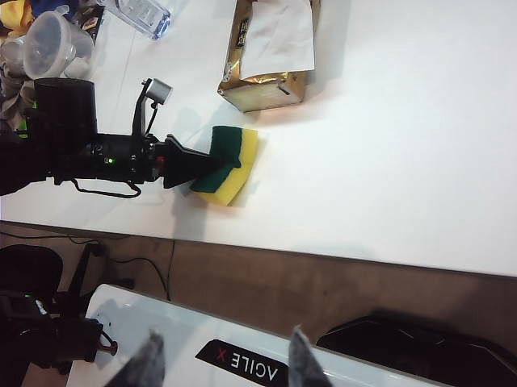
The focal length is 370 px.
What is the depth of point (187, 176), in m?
0.466
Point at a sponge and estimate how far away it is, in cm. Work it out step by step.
Pixel: (234, 144)
Opposite edges: (211, 202), (240, 128)
Span in pixels = √((240 − 211)² + (202 − 128)²) = 79 px
True span ≈ 10.3 cm
Depth = focal length × true span ÷ span in pixels = 370 × 10.3 ÷ 79 = 48.2 cm
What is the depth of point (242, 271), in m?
1.472
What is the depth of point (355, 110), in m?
0.390
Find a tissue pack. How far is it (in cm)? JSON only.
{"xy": [261, 92], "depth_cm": 43.0}
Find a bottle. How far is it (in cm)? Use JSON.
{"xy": [146, 15], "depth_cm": 66.7}
